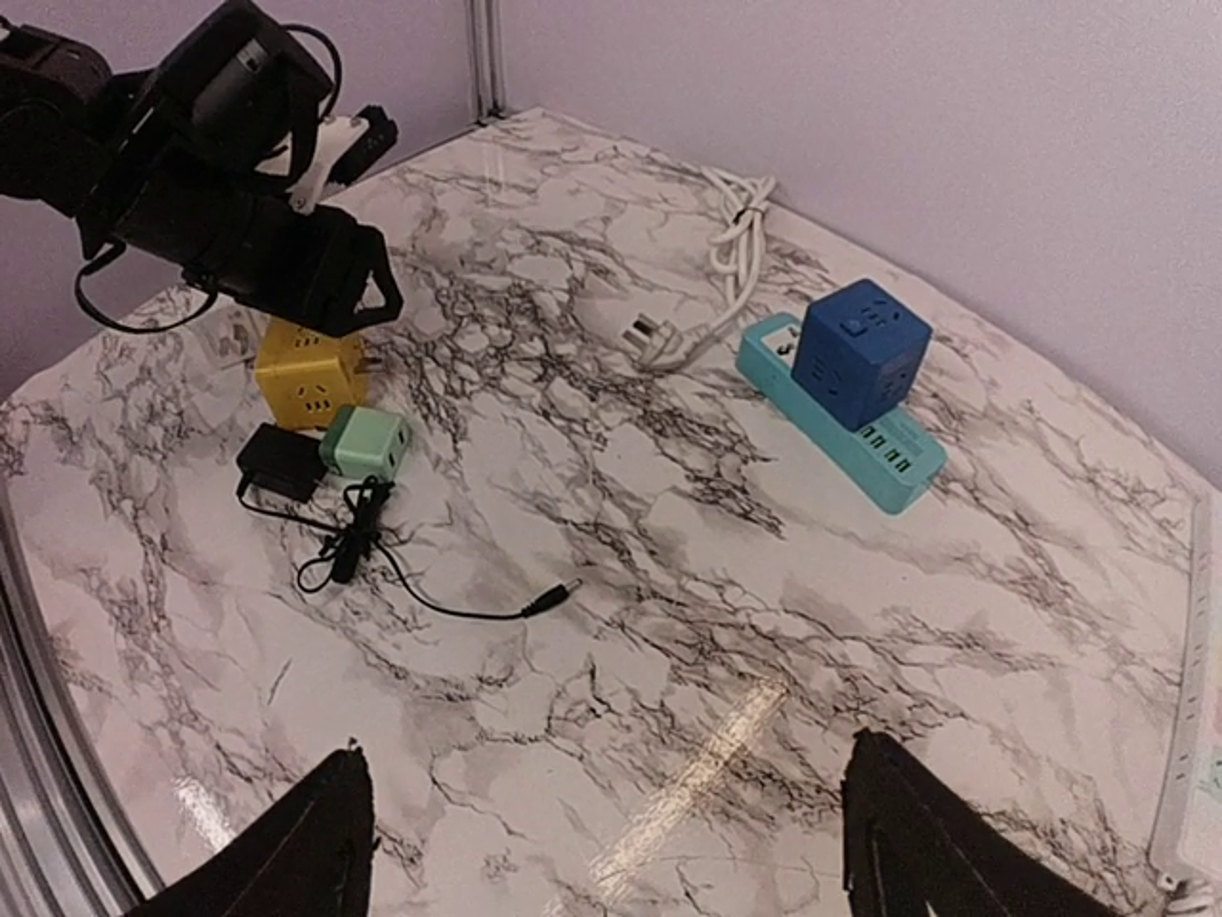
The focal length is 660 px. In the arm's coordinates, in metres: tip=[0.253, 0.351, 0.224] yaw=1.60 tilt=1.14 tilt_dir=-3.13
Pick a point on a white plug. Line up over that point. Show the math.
White plug: pixel (655, 337)
Spot straight below the gripper: (587, 867)
Gap right in the image ≈ 0.047 m
Gap up in the image ≈ 0.313 m
Image right, in the arm's axes = (cos(yaw), sin(yaw)) = (cos(1.60), sin(1.60)) = (-0.029, 1.000)
Image up, in the arm's axes = (-sin(yaw), cos(yaw)) = (-1.000, -0.029)
Move = gap right * image right + gap up * image up = 0.047 * (-0.029, 1.000) + 0.313 * (-1.000, -0.029) = (-0.314, 0.038) m
Goal = tip + move = (0.253, 0.351) + (-0.314, 0.038) = (-0.061, 0.389) m
Distance to move = sqrt((-0.314)^2 + 0.038^2) = 0.316 m
Lined up to begin with (within 0.02 m)? 0.316 >= 0.02, so no
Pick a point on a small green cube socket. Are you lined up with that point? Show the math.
Small green cube socket: pixel (365, 442)
Spot straight below the gripper: (587, 867)
Gap right in the image ≈ -0.130 m
Gap up in the image ≈ 0.227 m
Image right, in the arm's axes = (cos(yaw), sin(yaw)) = (cos(1.60), sin(1.60)) = (-0.029, 1.000)
Image up, in the arm's axes = (-sin(yaw), cos(yaw)) = (-1.000, -0.029)
Move = gap right * image right + gap up * image up = -0.130 * (-0.029, 1.000) + 0.227 * (-1.000, -0.029) = (-0.223, -0.137) m
Goal = tip + move = (0.253, 0.351) + (-0.223, -0.137) = (0.030, 0.214) m
Distance to move = sqrt((-0.223)^2 + (-0.137)^2) = 0.262 m
Lined up (within 0.02 m)? 0.262 >= 0.02, so no
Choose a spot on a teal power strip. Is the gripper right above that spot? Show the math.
Teal power strip: pixel (898, 469)
Spot straight below the gripper: (587, 867)
Gap right in the image ≈ 0.188 m
Gap up in the image ≈ 0.205 m
Image right, in the arm's axes = (cos(yaw), sin(yaw)) = (cos(1.60), sin(1.60)) = (-0.029, 1.000)
Image up, in the arm's axes = (-sin(yaw), cos(yaw)) = (-1.000, -0.029)
Move = gap right * image right + gap up * image up = 0.188 * (-0.029, 1.000) + 0.205 * (-1.000, -0.029) = (-0.210, 0.182) m
Goal = tip + move = (0.253, 0.351) + (-0.210, 0.182) = (0.043, 0.533) m
Distance to move = sqrt((-0.210)^2 + 0.182^2) = 0.278 m
Lined up (within 0.02 m)? 0.278 >= 0.02, so no
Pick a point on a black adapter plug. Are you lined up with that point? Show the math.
Black adapter plug: pixel (279, 465)
Spot straight below the gripper: (587, 867)
Gap right in the image ≈ -0.185 m
Gap up in the image ≈ 0.210 m
Image right, in the arm's axes = (cos(yaw), sin(yaw)) = (cos(1.60), sin(1.60)) = (-0.029, 1.000)
Image up, in the arm's axes = (-sin(yaw), cos(yaw)) = (-1.000, -0.029)
Move = gap right * image right + gap up * image up = -0.185 * (-0.029, 1.000) + 0.210 * (-1.000, -0.029) = (-0.205, -0.191) m
Goal = tip + move = (0.253, 0.351) + (-0.205, -0.191) = (0.048, 0.160) m
Distance to move = sqrt((-0.205)^2 + (-0.191)^2) = 0.280 m
Lined up (within 0.02 m)? 0.280 >= 0.02, so no
